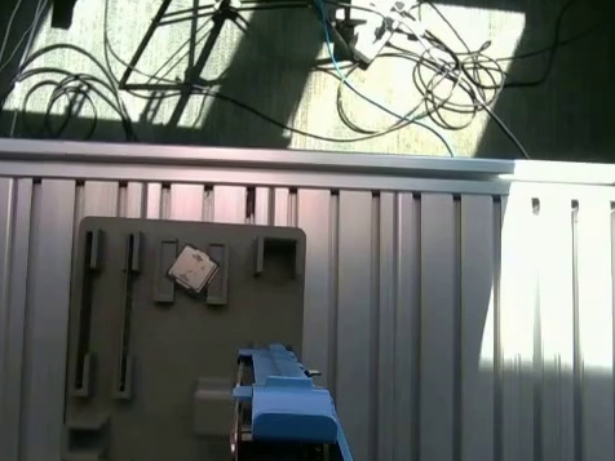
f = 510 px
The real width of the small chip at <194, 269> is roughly 0.035 m.
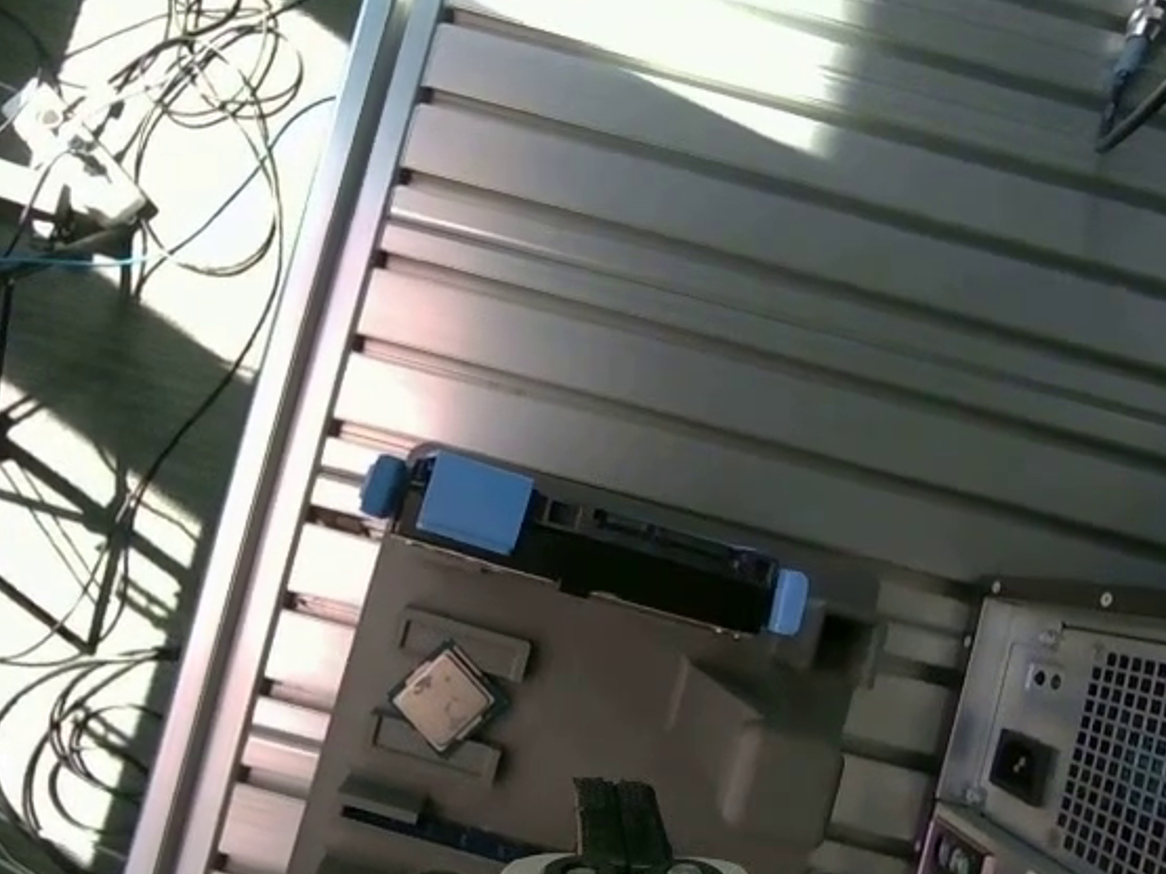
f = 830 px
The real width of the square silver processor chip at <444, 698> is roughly 0.036 m.
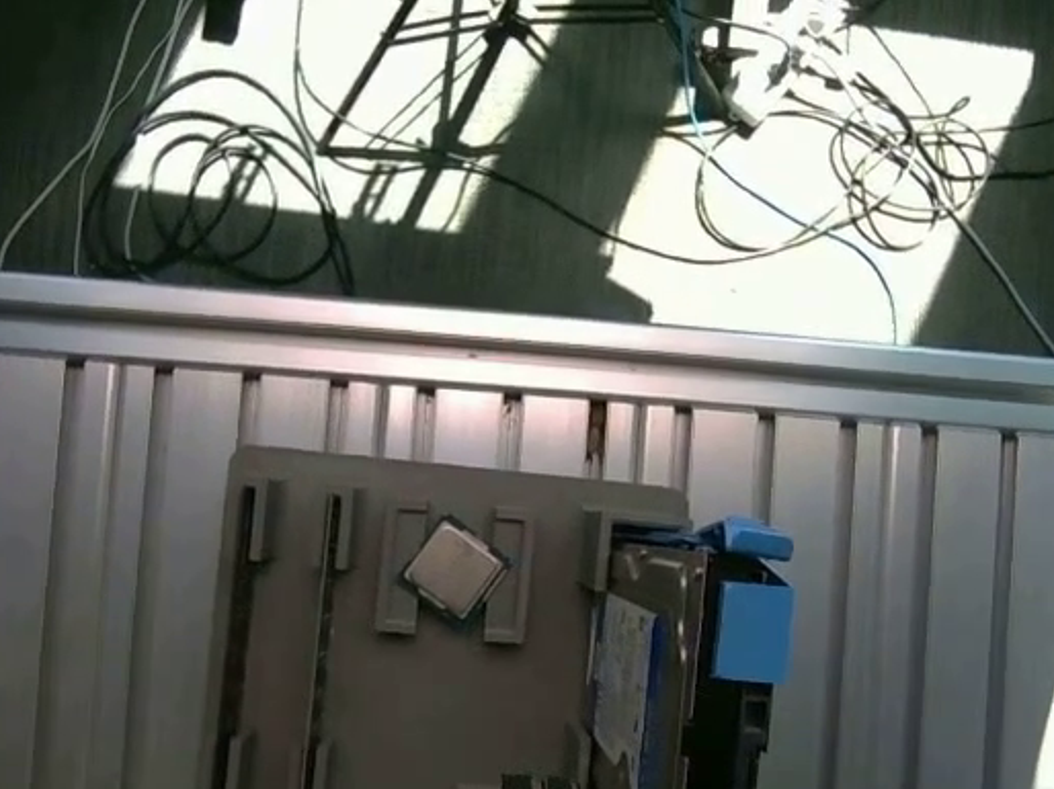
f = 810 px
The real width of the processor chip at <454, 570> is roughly 0.036 m.
